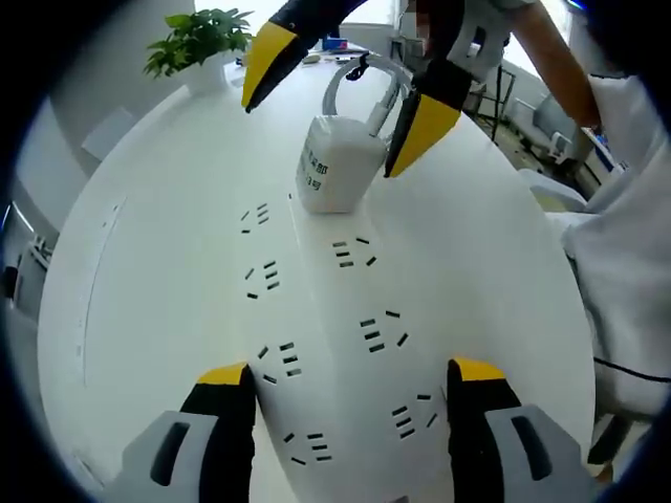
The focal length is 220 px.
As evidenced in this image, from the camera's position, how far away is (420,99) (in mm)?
74

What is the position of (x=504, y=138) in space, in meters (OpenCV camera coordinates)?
(1.286, -0.988, 1.235)

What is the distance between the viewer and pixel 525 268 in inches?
5.60

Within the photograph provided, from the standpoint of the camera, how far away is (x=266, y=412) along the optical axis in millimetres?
85

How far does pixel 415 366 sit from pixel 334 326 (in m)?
0.04

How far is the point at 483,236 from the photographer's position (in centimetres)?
15.7

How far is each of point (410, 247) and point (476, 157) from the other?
0.17 meters

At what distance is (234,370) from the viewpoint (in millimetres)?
83

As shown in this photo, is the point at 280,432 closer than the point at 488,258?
Yes

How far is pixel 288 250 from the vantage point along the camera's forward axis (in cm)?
12.1

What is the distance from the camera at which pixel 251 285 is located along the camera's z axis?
0.376 feet

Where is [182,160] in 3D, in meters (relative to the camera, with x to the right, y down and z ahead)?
(-0.234, -0.145, 0.231)

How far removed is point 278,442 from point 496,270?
0.594ft

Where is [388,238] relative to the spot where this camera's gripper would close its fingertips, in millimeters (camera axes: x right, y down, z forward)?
(34, -67, 33)

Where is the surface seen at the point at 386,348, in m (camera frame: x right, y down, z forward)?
(0.019, 0.041, 0.097)

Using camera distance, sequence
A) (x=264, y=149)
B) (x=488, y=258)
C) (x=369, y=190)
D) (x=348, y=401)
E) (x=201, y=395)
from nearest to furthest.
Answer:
(x=201, y=395) < (x=348, y=401) < (x=488, y=258) < (x=369, y=190) < (x=264, y=149)

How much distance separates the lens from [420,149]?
9.3cm

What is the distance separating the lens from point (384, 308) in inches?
4.17

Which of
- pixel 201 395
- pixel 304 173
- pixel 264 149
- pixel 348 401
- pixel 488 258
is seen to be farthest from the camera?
pixel 264 149

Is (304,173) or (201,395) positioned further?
(304,173)

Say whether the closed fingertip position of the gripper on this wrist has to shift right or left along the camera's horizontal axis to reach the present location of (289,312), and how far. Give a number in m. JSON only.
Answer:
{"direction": "left", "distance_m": 0.025}

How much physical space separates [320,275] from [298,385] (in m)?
0.06

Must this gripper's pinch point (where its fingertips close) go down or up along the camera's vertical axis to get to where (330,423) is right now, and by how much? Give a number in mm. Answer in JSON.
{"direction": "down", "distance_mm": 21}

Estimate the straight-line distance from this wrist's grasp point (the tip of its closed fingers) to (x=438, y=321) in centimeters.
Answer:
6.3

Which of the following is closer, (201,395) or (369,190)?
(201,395)

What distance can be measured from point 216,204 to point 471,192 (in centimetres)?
24.4

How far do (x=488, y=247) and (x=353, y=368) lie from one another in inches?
5.50
